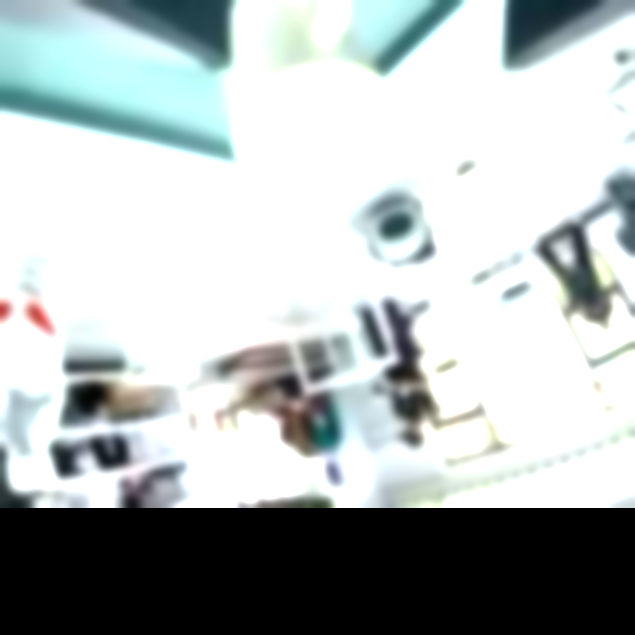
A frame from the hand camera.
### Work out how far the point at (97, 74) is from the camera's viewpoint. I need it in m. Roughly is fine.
0.2 m.

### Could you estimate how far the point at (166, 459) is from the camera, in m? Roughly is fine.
2.8 m.

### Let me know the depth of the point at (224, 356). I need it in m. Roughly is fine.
3.9 m.

